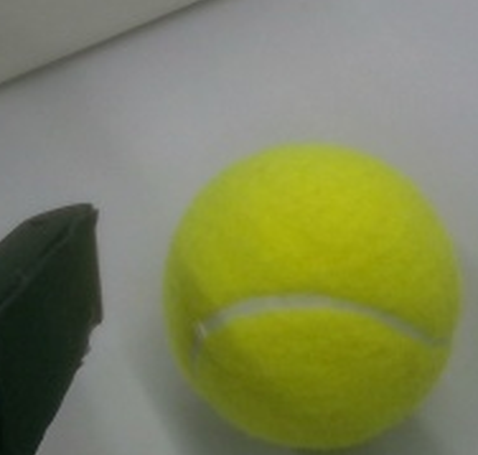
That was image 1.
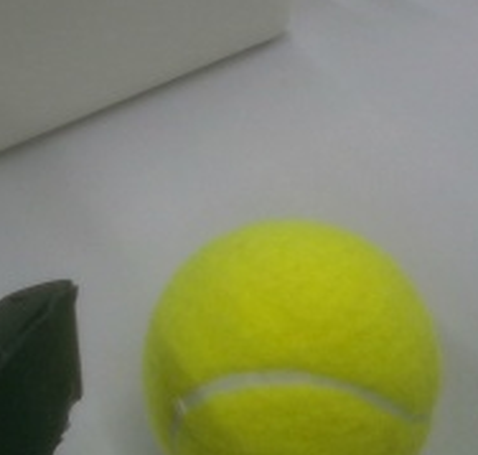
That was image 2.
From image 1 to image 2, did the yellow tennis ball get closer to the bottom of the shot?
yes
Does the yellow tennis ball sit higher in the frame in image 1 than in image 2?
yes
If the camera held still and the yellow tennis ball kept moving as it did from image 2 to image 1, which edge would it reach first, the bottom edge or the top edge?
the top edge
